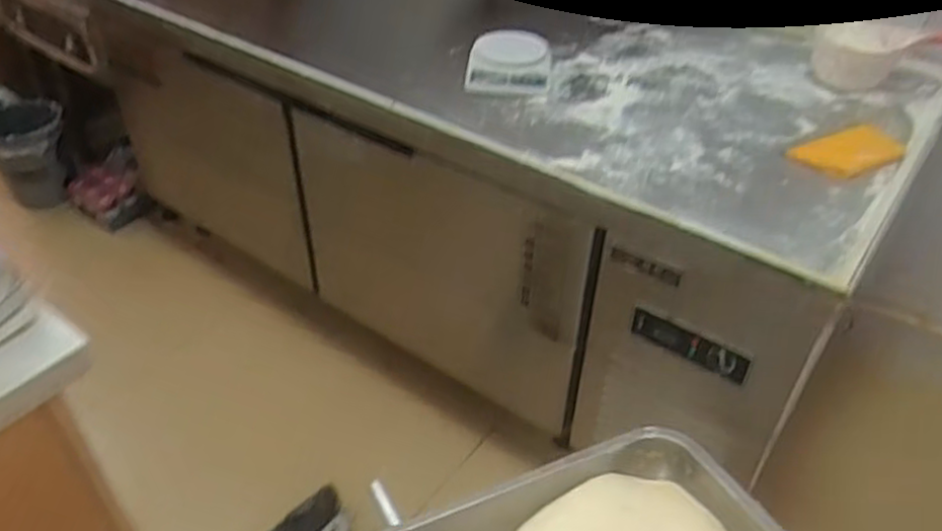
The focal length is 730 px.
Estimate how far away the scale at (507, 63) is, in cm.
137.0
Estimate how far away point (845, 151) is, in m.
1.167
